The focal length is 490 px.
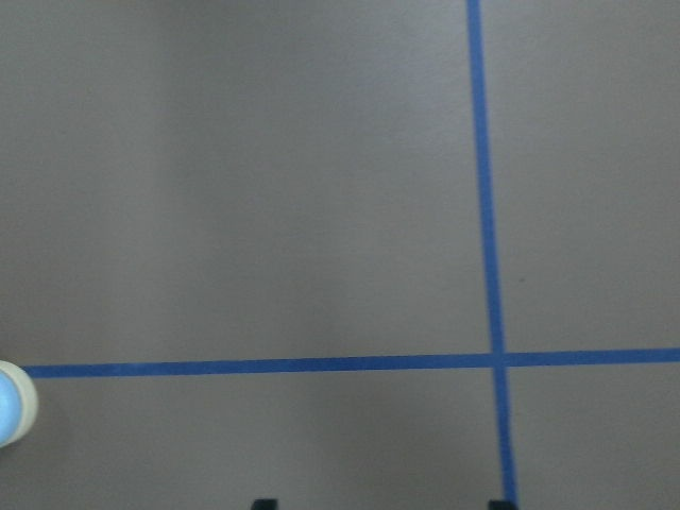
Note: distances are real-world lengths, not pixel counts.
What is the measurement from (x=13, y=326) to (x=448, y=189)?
36.2cm

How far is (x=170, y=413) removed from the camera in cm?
38.1

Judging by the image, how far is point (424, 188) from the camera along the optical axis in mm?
376

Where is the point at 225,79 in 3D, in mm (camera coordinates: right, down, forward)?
(-90, -137, 387)

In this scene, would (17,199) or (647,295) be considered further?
(17,199)

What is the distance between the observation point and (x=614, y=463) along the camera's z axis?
35.8cm

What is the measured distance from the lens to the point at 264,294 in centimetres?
38.0

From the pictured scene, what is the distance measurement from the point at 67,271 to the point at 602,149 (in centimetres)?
42.5

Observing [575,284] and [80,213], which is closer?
[575,284]

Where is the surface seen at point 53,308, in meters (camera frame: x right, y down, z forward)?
(-0.229, 0.044, 0.390)

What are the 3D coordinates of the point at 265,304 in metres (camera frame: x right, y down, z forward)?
(-0.058, 0.040, 0.380)

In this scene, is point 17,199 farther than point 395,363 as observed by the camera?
Yes

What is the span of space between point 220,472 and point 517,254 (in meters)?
0.281

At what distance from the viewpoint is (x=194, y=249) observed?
38.4cm

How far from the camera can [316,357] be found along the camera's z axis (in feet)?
1.232

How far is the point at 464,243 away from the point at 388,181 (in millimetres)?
75

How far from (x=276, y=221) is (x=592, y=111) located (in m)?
0.254

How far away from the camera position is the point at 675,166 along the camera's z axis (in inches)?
14.27

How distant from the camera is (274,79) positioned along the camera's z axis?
38.4 centimetres

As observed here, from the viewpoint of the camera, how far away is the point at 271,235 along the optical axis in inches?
15.03

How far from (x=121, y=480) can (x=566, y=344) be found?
35.7 centimetres
